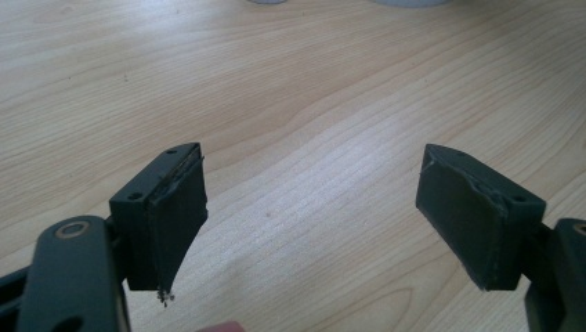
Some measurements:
the depth at the wooden table near (277, 89) (centimetres)?
Answer: Approximately 21.4 centimeters
